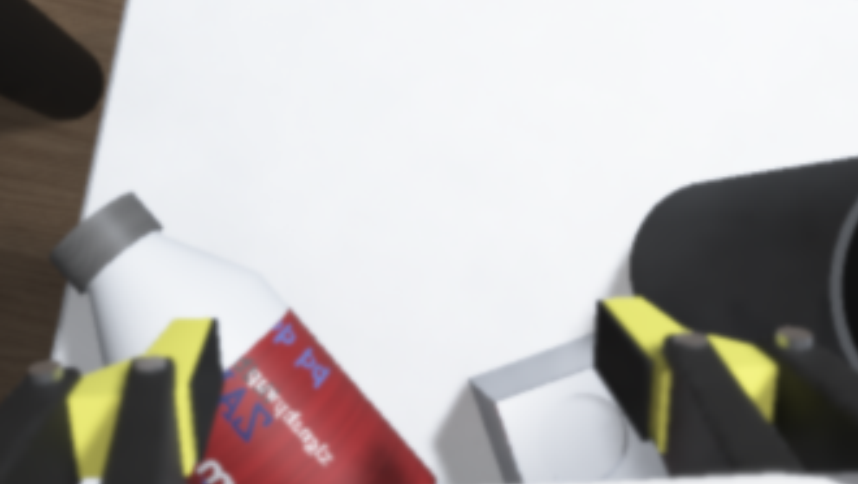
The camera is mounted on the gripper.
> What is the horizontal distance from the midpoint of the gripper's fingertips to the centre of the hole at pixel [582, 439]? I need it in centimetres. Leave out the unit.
7.1
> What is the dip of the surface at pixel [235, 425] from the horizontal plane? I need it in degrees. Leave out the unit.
2
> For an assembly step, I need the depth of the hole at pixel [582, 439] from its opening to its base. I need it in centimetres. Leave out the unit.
0.3
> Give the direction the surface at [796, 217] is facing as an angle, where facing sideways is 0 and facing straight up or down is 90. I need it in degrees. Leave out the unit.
0
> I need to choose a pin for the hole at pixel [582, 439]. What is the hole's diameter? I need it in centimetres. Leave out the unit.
2.6
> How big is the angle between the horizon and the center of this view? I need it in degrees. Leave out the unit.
81
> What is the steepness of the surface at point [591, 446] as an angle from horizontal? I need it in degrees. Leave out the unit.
0
